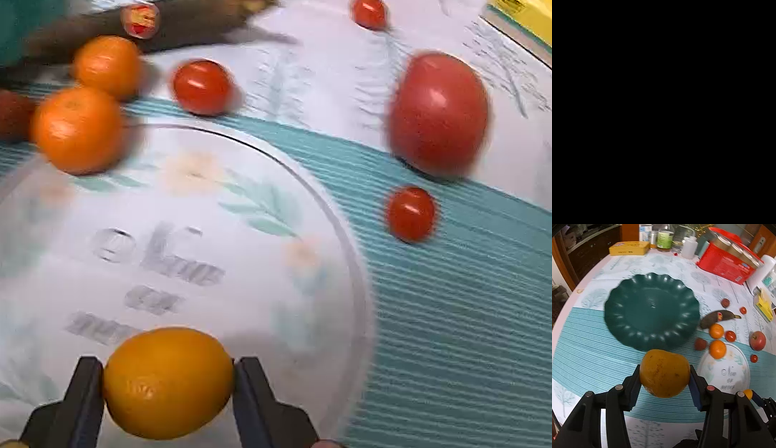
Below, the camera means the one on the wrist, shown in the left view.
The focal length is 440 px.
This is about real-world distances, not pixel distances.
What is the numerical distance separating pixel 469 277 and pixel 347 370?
0.09 metres

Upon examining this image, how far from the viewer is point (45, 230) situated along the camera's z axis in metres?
0.19

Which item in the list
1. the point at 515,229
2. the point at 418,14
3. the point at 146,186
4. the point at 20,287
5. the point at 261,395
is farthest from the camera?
the point at 418,14

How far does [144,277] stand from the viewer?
186 millimetres

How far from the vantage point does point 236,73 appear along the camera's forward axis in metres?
0.26

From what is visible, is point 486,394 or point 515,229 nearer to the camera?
point 486,394

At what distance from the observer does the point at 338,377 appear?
0.584 feet

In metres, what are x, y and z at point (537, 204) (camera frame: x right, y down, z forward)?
(0.176, -0.016, 0.254)

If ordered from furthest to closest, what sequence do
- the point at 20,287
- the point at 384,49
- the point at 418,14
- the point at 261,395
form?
the point at 418,14
the point at 384,49
the point at 20,287
the point at 261,395

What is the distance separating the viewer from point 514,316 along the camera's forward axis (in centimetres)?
20.9

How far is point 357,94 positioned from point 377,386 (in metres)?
0.18

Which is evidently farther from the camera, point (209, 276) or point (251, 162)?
point (251, 162)

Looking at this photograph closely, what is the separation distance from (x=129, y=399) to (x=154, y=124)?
170 millimetres

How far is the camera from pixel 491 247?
0.750 feet

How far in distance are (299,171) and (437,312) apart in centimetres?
10.0

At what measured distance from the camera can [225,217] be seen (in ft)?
0.68

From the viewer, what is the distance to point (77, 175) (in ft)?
0.68

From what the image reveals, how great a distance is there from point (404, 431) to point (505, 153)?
19.9 cm

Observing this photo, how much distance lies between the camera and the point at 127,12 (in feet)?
0.77

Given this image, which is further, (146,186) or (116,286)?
(146,186)

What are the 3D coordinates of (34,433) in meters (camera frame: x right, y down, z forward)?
(-0.048, 0.044, 0.072)

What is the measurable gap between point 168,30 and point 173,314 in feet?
0.58

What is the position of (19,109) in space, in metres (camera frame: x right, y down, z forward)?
(-0.131, -0.064, 0.196)
